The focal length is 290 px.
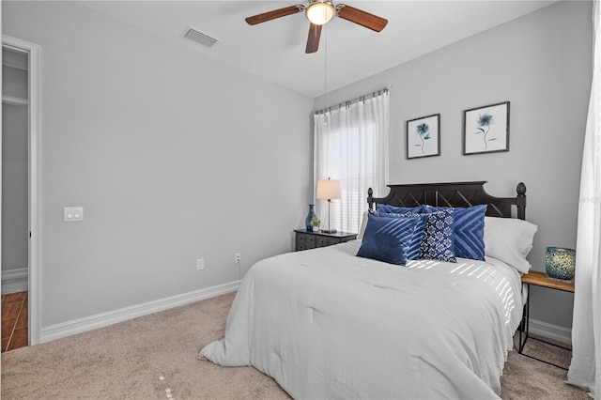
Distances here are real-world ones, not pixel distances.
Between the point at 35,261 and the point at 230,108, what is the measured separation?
240cm

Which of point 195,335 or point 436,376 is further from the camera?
point 195,335

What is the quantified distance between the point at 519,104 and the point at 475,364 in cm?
239

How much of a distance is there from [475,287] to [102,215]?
2.99 m

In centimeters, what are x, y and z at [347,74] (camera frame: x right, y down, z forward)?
(61, -162, 372)

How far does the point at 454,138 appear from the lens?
2.98 metres

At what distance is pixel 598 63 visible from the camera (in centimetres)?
176

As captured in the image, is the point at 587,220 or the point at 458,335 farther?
the point at 587,220

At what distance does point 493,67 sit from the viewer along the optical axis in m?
2.73

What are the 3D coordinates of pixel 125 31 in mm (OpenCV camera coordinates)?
(-1671, -1609, 2740)

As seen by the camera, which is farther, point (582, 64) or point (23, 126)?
point (23, 126)

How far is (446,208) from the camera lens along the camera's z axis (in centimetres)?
254

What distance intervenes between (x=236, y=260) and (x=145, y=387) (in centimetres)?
186

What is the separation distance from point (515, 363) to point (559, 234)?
1123 mm

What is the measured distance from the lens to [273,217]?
13.2 feet

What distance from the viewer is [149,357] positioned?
2.12m

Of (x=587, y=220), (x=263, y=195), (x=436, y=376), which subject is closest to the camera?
(x=436, y=376)

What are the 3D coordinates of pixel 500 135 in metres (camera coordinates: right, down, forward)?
(1.86, -0.60, 2.67)

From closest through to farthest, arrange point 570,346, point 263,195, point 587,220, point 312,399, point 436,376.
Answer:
point 436,376 < point 312,399 < point 587,220 < point 570,346 < point 263,195

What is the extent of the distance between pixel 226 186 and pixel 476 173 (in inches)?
107

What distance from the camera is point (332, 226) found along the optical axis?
4164mm

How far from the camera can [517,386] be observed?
1801 millimetres

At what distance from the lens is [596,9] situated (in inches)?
72.2
